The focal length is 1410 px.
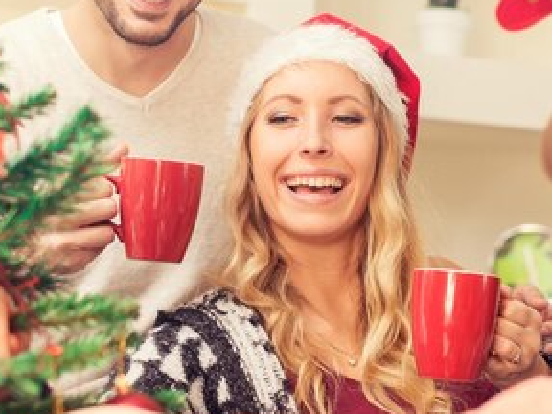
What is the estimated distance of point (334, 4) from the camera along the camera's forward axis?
305 cm

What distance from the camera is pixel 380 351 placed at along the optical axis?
1834mm

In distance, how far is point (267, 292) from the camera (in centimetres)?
189

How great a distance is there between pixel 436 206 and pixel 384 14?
1.43 feet

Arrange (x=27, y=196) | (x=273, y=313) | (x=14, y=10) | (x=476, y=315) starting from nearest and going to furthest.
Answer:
(x=27, y=196) → (x=476, y=315) → (x=273, y=313) → (x=14, y=10)

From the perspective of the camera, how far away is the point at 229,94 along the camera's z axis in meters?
2.18

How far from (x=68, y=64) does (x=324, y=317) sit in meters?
0.55

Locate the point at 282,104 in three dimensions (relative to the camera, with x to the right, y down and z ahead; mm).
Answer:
(9, -138, 1888)

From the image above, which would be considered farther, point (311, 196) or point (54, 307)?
point (311, 196)

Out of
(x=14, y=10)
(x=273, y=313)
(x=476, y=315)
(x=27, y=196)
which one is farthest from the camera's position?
(x=14, y=10)

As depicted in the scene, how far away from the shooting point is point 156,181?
1567 mm

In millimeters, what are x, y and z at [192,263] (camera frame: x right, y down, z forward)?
(-121, 82, 2054)

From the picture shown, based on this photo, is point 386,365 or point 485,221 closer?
point 386,365

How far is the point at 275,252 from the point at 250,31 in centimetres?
50

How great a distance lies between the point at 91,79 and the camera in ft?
6.84

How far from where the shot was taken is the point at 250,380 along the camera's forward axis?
1668 mm

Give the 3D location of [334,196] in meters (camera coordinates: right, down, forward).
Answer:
(0.08, -0.01, 1.85)

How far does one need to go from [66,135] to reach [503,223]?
2.18 meters

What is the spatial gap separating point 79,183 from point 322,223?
2.67ft

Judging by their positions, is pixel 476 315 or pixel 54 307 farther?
pixel 476 315

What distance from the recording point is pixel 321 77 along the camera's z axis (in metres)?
1.90

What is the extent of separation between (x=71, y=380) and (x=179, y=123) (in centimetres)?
42

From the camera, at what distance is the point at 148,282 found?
2.05m
